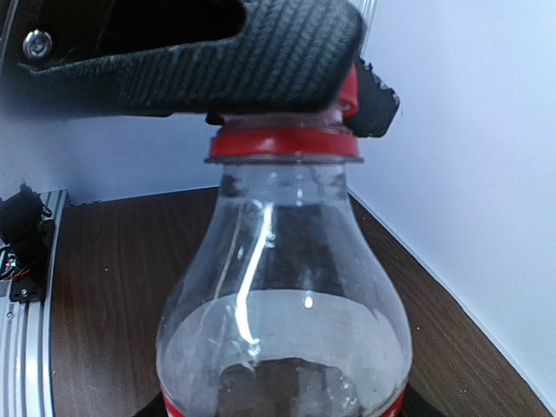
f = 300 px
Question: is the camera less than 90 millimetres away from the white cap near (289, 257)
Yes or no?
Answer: not in frame

